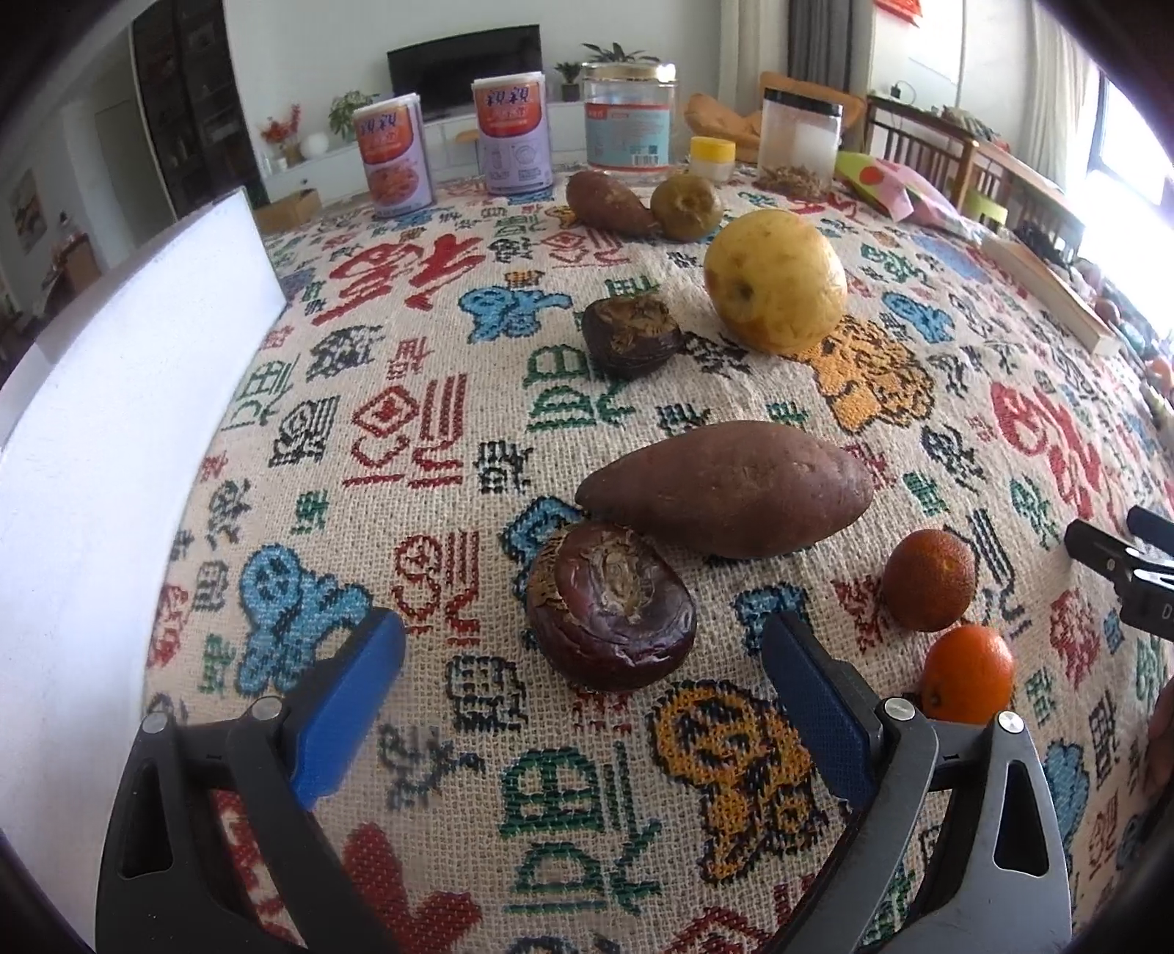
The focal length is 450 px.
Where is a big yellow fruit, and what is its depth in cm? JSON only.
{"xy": [776, 282], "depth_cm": 15.6}
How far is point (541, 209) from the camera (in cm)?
32.5
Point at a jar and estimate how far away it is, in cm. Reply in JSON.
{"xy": [800, 127], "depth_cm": 30.4}
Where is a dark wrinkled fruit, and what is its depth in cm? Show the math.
Location: (613, 617)
Endpoints: (552, 537), (658, 679)
Apparent span = sqrt((658 - 552)**2 + (679 - 537)**2) = 177 px
Physical span ~ 4.3 cm
Depth = focal length * physical span / apparent span = 450 * 4.3 / 177 = 10.9 cm
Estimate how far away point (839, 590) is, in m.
0.123
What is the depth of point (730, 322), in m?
0.188
